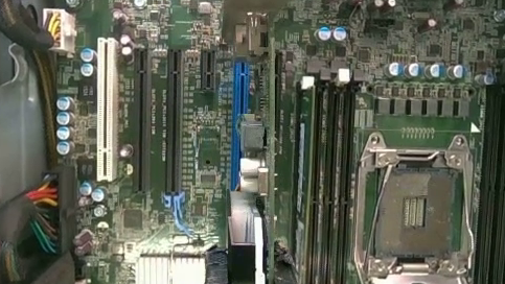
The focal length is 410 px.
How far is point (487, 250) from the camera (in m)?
0.270
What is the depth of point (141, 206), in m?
0.263
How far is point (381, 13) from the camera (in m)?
0.258
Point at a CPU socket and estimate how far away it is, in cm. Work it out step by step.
Location: (413, 235)
Opposite edges: (354, 214), (469, 214)
Span in the image = 469 - 354 = 115 px
Real span ≈ 7.5 cm
Distance from the camera = focal length · real span / span in the image = 410 · 7.5 / 115 = 26.7 cm
